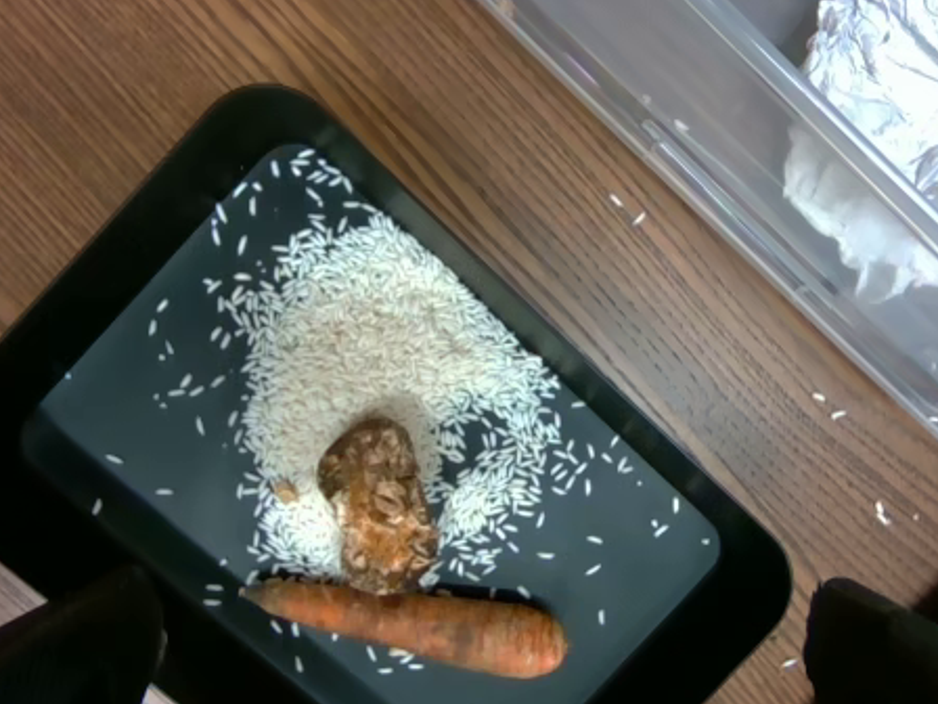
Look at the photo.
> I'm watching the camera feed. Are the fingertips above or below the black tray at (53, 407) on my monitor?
below
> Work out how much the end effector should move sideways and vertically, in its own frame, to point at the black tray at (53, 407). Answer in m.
left: 0.167 m, down: 0.057 m
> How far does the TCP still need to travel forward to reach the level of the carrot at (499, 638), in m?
0.115 m
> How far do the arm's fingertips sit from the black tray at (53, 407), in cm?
23.5 cm
